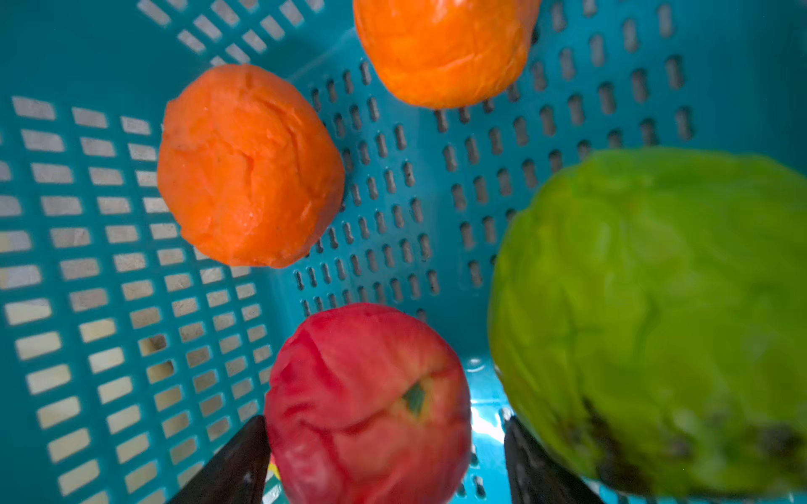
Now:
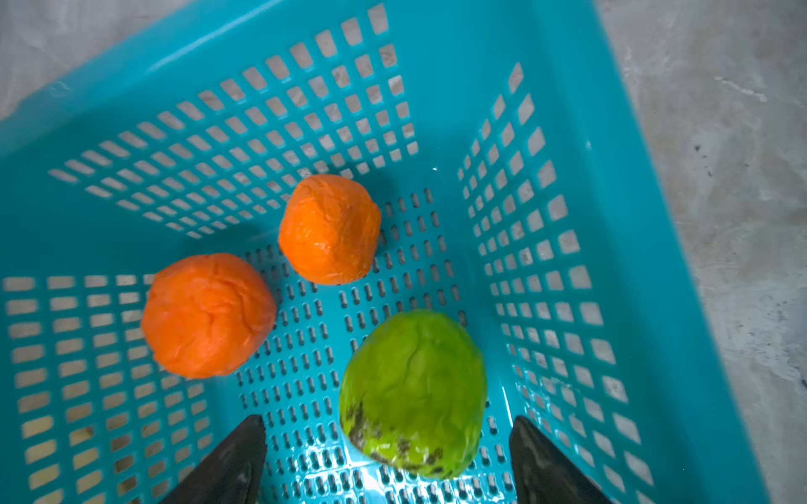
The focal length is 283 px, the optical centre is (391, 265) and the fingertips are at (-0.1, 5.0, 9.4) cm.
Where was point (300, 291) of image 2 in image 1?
[379, 150]
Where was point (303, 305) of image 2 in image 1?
[383, 172]
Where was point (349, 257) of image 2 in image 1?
[503, 13]
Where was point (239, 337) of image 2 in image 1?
[293, 202]
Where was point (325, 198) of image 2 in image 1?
out of view
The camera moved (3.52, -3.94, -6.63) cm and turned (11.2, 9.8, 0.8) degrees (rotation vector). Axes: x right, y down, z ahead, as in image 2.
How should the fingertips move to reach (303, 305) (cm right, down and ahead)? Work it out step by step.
Same point in image 1: (383, 172)
Lens distortion: small, but non-square pixels can throw off triangulation
Depth ≈ 19.6 cm
Right of the camera ≈ -6.1 cm
Down from the camera ≈ 2.5 cm
From the fingertips = (right, down, depth) − fingertips = (-6.1, 2.5, 19.6) − (-0.1, 5.0, 9.4) = (-6.0, -2.5, 10.2) cm
Between the fingers? no
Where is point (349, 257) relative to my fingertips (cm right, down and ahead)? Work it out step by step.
Same point in image 1: (503, 13)
Lens distortion: small
Without the rotation = (503, 13) rotated by (-11.2, -9.8, -0.8) degrees = (437, 106)
Parallax in y = 106 − 257 = -151 px
Pixels from centre = 106 − 265 = -159 px
Depth = (focal length × move down − pixels from centre × move ahead) / parallax = (283 × (-3.94) − (-159) × (-6.63)) / (-151) = (-1115.02 − 1054.17) / (-151) = -2169.19 / (-151) = 14.4 cm
Right of the camera = (x − centre x) × depth / focal length = (349 − 391) × 14.4 / 283 = -2.1 cm
Down from the camera = (y − centre y) × depth / focal length = (257 − 265) × 14.4 / 283 = -0.4 cm
From the fingertips = (right, down, depth) − fingertips = (-2.1, -0.4, 14.4) − (-0.1, 5.0, 9.4) = (-2.0, -5.4, 5.0) cm
Between the fingers? no
